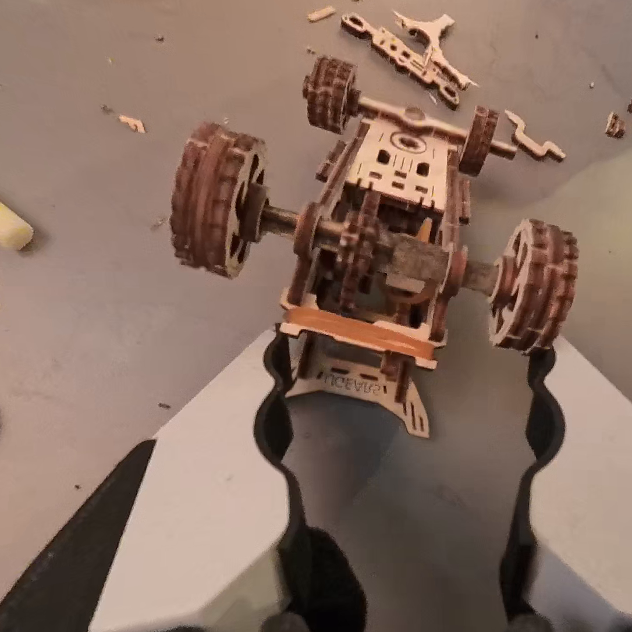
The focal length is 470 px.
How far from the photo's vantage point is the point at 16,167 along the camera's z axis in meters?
0.184

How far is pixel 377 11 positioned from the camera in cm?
21.4

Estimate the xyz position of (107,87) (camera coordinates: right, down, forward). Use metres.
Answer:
(-0.068, -0.077, 0.194)

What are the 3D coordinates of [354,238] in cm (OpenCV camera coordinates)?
(1.1, -1.8, 12.0)

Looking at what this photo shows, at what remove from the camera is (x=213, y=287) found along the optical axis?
176mm

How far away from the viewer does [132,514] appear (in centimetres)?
7.9

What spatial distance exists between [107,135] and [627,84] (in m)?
0.227

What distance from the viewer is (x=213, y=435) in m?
0.094

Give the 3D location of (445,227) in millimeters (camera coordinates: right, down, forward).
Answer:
(38, -24, 131)

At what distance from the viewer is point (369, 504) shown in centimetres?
15.8

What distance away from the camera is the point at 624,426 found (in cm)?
7.9

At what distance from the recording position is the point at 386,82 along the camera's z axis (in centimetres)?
20.5

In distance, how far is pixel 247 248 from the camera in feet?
0.429
